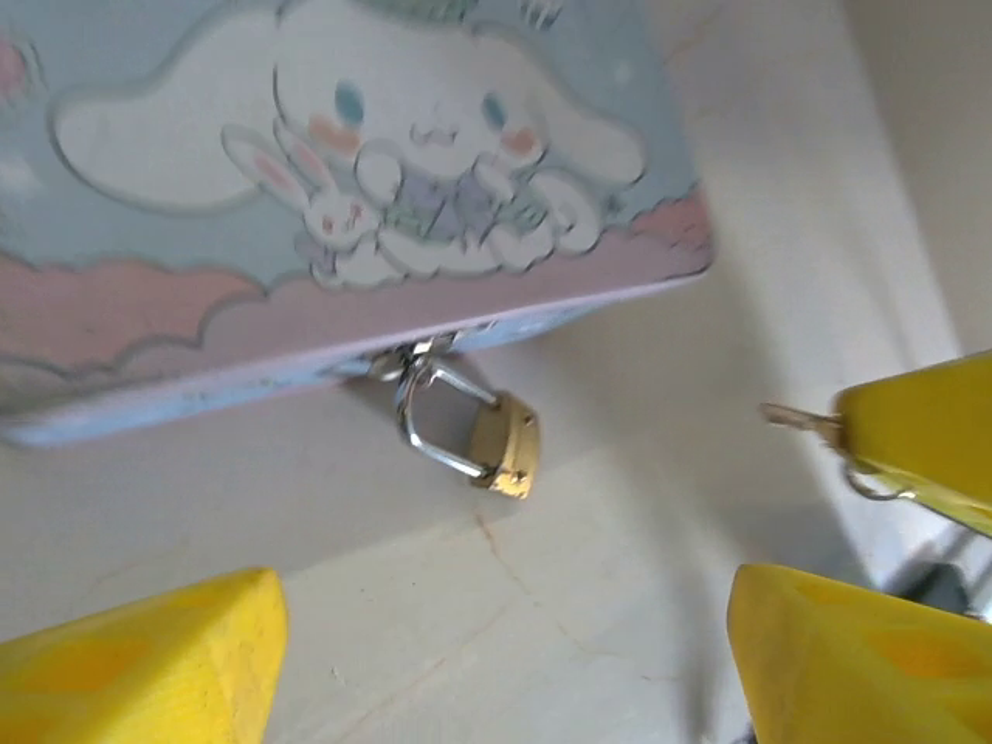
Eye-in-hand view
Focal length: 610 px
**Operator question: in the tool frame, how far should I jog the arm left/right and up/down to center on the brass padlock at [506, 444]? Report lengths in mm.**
1 mm right / 26 mm down.

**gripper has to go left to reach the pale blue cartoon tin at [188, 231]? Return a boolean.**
True

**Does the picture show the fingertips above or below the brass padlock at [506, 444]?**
Below.

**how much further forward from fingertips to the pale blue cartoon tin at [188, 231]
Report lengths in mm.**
About 25 mm.

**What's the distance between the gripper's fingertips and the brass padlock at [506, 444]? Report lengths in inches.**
About 3.5 in.

